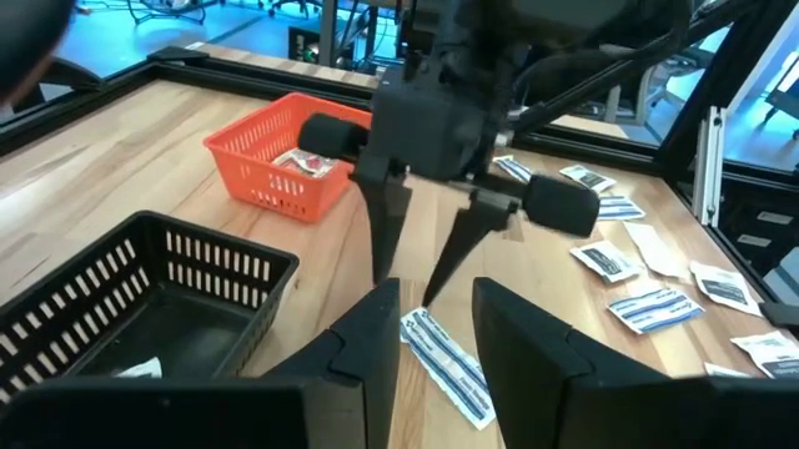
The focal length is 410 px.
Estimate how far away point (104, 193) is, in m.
0.356
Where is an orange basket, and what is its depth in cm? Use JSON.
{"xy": [259, 137], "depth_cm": 40.7}
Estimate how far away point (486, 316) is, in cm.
9.3
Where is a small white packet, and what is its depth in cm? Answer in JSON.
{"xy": [597, 255], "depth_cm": 40.0}
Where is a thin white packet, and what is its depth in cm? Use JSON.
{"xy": [578, 170], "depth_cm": 55.3}
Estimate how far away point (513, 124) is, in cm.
57.2
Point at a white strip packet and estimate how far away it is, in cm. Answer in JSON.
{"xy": [451, 366], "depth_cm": 27.4}
